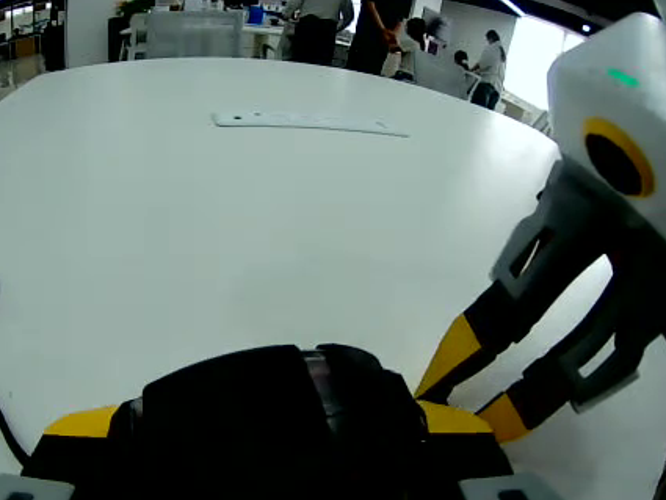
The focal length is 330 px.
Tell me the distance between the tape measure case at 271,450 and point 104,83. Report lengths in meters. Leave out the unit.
0.68

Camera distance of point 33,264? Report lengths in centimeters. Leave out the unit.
14

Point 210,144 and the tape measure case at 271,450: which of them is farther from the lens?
point 210,144

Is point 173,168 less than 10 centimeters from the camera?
No.

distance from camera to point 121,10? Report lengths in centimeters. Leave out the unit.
207

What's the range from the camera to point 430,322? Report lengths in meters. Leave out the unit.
0.20

